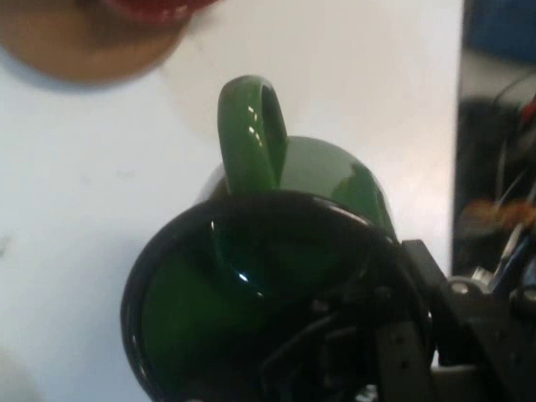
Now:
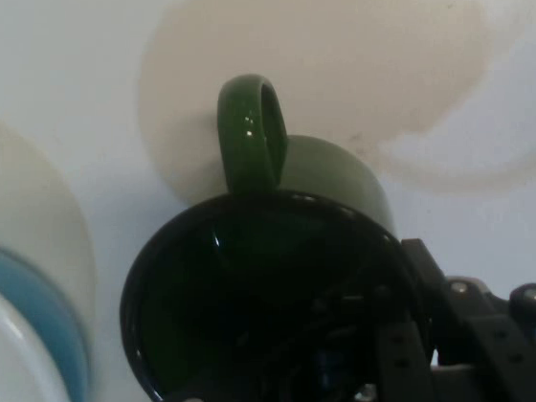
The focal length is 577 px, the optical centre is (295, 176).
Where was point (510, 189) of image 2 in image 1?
out of view
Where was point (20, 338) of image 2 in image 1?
out of view
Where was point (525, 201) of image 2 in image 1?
out of view
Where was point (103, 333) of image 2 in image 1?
out of view
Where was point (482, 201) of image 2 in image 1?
out of view
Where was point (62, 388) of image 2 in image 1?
out of view
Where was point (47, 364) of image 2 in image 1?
out of view
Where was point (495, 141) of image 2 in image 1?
out of view
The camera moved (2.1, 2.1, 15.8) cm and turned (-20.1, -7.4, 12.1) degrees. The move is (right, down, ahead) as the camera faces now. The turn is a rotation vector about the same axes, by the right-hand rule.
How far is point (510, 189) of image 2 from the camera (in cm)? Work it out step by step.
Same point in image 1: out of view, so can't triangulate
Depth by eye ≈ 23.7 cm
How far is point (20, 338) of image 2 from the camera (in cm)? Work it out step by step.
Same point in image 1: out of view, so can't triangulate
Depth by eye ≈ 20.9 cm
